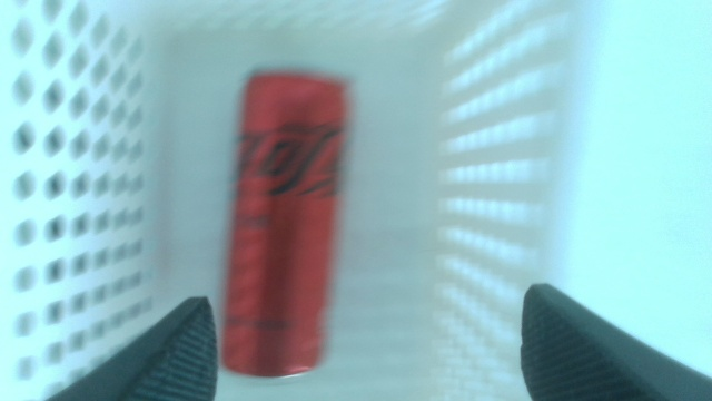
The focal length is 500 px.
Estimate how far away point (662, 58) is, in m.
0.286
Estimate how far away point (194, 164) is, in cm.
25.5
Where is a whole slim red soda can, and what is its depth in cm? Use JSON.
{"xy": [282, 217], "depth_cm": 21.3}
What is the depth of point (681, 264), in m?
0.290
